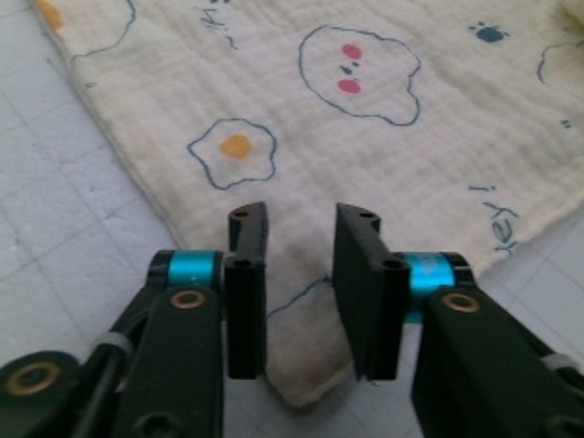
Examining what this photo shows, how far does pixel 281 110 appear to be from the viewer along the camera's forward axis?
0.145 metres

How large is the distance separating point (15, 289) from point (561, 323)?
15.3 cm

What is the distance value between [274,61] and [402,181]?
70 millimetres

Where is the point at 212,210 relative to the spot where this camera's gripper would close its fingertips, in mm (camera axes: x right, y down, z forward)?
(-25, -10, 5)

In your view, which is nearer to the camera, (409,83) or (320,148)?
(320,148)

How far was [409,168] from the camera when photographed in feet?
0.461

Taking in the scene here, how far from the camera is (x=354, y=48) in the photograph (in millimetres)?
169

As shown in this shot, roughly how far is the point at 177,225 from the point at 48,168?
0.149ft

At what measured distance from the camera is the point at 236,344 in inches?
2.90

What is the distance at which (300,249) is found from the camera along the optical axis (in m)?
0.118

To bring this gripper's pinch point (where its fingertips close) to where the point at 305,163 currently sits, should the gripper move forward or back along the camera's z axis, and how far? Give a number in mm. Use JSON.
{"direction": "forward", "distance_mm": 20}

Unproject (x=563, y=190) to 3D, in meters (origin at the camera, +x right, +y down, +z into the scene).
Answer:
(0.096, -0.010, 0.147)

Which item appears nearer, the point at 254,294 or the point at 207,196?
the point at 254,294

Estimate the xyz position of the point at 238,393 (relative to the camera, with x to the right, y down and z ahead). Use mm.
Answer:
(-13, 43, 96)

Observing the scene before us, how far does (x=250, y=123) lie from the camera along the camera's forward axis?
13.9 cm

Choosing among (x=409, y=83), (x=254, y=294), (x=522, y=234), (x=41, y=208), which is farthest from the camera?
(x=409, y=83)

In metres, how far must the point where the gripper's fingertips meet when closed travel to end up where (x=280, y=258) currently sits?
0.006

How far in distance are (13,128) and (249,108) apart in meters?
0.079

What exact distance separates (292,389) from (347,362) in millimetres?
16

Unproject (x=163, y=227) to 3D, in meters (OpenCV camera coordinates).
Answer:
(-0.038, 0.002, 0.114)

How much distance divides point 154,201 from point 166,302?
5.7 cm

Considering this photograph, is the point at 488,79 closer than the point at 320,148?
No

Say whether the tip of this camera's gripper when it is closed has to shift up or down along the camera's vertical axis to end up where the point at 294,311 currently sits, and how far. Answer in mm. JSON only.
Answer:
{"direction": "down", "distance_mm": 18}

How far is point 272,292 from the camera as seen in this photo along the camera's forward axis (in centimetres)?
11.0

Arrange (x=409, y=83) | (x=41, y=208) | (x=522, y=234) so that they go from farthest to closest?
(x=409, y=83) > (x=522, y=234) > (x=41, y=208)

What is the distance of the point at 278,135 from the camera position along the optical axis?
0.138m

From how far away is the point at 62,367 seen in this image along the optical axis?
0.055m
